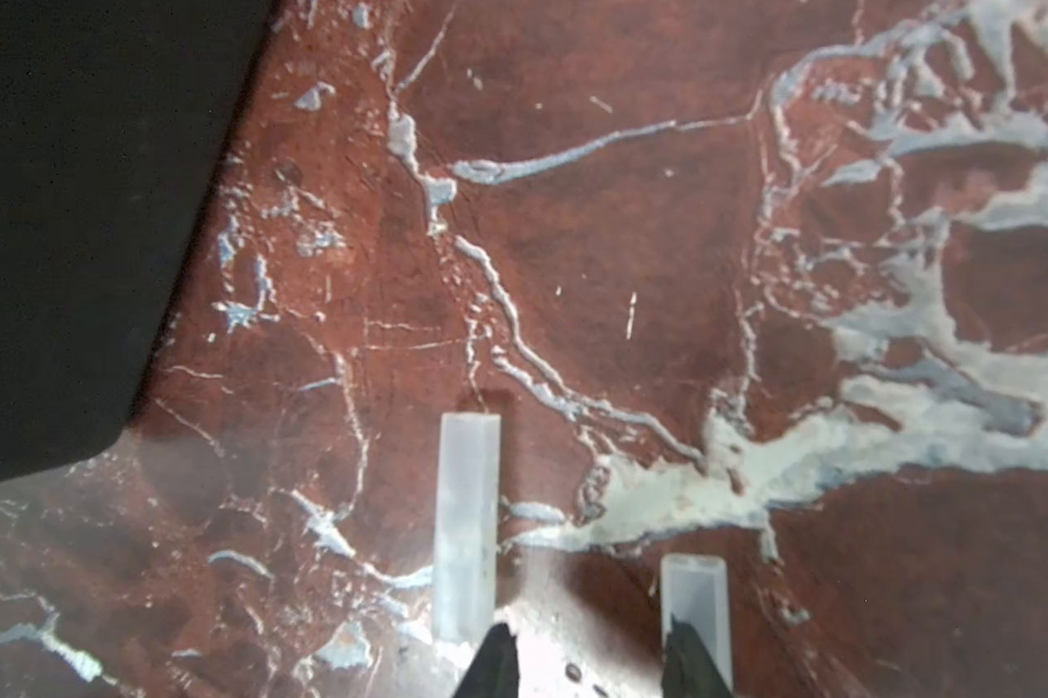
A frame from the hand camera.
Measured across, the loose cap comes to 0.5 in.
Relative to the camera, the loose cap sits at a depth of 4.2 in.
